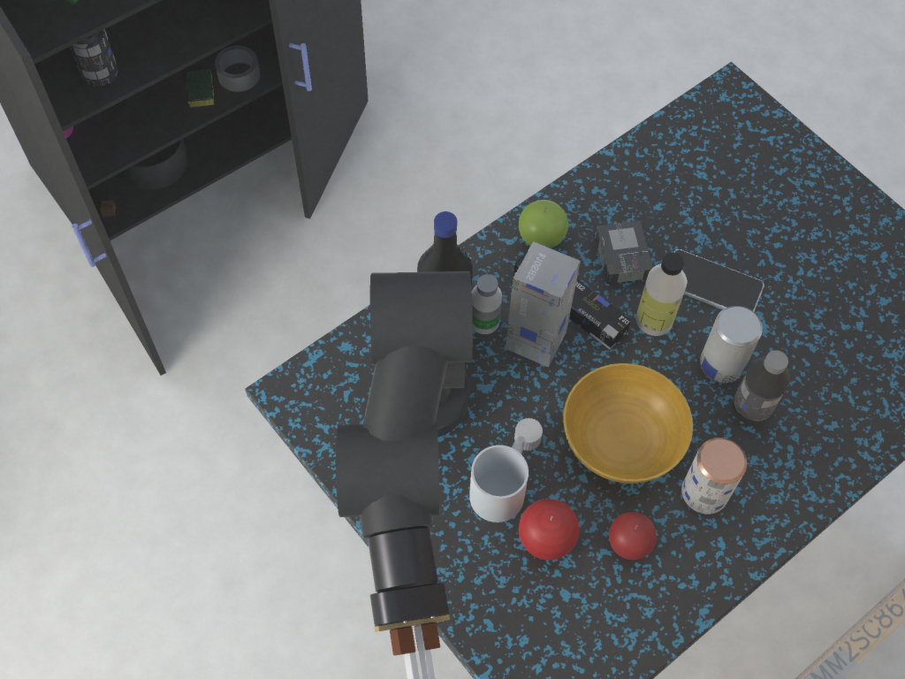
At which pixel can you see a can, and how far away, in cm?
(714, 476), 159.9 cm

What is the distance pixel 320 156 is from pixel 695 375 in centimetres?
134.7

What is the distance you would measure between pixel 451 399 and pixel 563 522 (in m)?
0.251

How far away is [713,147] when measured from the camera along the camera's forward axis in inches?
79.05

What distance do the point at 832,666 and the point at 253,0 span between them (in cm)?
209.3

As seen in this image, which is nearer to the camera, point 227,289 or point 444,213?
point 444,213

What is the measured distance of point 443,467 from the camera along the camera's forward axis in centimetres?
173.2

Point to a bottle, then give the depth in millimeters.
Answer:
(762, 388), 1677 millimeters

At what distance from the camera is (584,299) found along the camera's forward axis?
1.823m

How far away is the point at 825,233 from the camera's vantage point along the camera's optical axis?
192.9 cm

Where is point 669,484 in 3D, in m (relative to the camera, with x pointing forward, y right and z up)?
(1.724, 0.307, -0.204)

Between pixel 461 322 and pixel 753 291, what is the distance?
69.5 cm

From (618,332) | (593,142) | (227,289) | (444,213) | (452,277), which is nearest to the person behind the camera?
(452,277)

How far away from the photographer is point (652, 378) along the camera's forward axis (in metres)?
1.752

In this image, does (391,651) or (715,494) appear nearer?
(715,494)

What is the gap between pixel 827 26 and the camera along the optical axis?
10.708 feet

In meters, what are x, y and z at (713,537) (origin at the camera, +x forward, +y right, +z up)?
(1.688, 0.361, -0.273)

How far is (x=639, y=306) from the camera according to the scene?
1.820m

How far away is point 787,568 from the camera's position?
2.548 m
